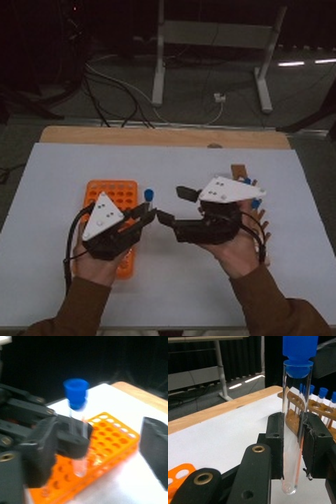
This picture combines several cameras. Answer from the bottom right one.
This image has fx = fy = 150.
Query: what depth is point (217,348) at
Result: Approximately 166.6 centimetres.
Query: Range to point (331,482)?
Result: Approximately 6.8 centimetres.
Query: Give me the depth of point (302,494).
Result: Approximately 24.8 centimetres.
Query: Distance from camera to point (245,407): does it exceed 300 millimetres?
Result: Yes.
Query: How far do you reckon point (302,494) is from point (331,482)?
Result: Approximately 21.1 centimetres.
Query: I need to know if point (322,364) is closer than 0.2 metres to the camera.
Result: Yes.
